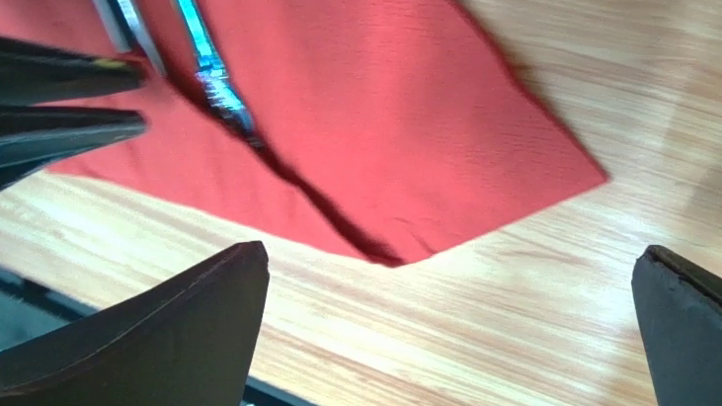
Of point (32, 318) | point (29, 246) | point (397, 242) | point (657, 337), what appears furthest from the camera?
point (32, 318)

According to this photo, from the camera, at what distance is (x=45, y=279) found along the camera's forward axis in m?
0.41

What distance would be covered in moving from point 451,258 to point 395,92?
0.07 metres

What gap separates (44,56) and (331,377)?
20.2 cm

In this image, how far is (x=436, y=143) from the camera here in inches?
6.87

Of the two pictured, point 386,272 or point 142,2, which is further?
point 386,272

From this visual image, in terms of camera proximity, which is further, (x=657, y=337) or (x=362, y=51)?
(x=362, y=51)

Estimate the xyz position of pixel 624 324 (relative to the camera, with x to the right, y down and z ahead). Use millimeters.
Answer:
(82, 38, 190)

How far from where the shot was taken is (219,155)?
0.23 meters

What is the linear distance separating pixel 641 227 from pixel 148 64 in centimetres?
15.5

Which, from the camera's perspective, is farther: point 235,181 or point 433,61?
point 235,181

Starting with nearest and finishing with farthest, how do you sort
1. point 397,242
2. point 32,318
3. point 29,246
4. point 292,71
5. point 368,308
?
point 292,71 → point 397,242 → point 368,308 → point 29,246 → point 32,318

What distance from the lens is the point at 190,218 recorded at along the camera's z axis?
0.27 metres

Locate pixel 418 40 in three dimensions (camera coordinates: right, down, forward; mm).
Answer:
(14, -39, 153)

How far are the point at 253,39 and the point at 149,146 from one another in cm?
8.2

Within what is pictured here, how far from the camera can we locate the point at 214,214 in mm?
254

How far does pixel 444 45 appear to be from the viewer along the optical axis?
0.494 feet

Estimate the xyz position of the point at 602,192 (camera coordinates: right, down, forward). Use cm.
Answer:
(6.3, -0.3, 15.9)

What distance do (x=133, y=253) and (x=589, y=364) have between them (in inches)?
8.68

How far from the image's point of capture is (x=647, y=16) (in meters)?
0.12

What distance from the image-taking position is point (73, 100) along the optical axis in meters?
0.20

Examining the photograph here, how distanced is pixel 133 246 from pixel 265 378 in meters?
0.10

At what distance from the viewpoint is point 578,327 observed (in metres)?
0.20
